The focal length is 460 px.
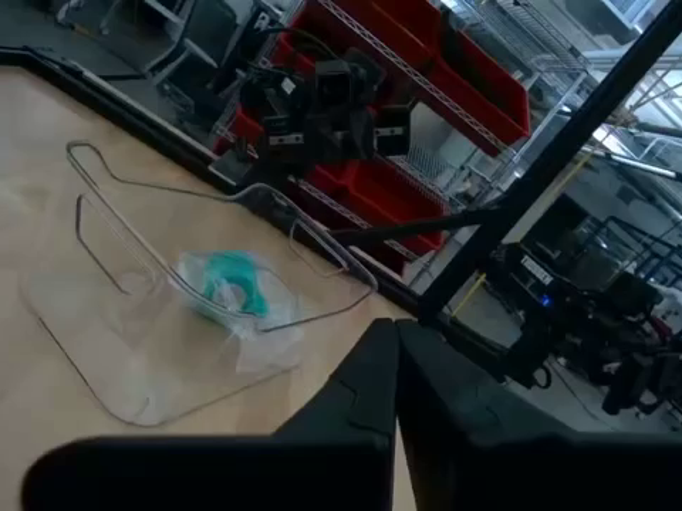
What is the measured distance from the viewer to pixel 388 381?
0.072m

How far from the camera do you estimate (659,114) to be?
13.644 ft

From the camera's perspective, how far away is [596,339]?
0.825 metres

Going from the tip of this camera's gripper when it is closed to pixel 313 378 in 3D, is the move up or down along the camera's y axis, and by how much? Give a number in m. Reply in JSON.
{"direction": "down", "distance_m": 0.101}

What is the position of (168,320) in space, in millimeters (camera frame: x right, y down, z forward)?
(-146, 55, 392)

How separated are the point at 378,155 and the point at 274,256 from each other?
0.660 feet

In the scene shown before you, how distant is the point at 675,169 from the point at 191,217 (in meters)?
5.292

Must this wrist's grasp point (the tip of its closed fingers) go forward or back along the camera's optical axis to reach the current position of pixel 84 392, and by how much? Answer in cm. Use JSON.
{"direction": "forward", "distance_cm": 17.5}

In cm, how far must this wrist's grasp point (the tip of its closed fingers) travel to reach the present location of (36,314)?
29.6

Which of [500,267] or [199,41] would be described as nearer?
[500,267]

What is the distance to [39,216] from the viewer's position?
39.8 centimetres

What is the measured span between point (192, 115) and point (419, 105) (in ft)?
6.094

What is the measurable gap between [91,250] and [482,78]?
1982mm

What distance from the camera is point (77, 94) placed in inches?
26.43

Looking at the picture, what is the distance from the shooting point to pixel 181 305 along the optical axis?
41.8 centimetres

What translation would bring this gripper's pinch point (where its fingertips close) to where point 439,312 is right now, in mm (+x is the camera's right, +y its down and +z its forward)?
(167, 85, 725)

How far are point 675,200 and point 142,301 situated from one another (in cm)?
553.8

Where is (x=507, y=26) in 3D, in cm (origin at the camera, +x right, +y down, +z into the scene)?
(129.4, -177.6, 352.5)

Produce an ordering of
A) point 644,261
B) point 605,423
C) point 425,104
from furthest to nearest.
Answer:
point 644,261
point 605,423
point 425,104

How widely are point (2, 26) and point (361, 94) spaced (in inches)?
137.08

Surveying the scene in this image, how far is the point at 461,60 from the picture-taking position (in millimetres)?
1994

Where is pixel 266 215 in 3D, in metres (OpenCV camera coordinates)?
(-0.120, -0.066, 0.752)

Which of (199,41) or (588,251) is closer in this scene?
(199,41)

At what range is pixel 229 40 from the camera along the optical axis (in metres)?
3.391

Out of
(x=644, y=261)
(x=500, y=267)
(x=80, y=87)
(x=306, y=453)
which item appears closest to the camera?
(x=306, y=453)

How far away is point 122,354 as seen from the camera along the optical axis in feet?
1.079

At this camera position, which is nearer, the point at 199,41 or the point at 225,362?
the point at 225,362
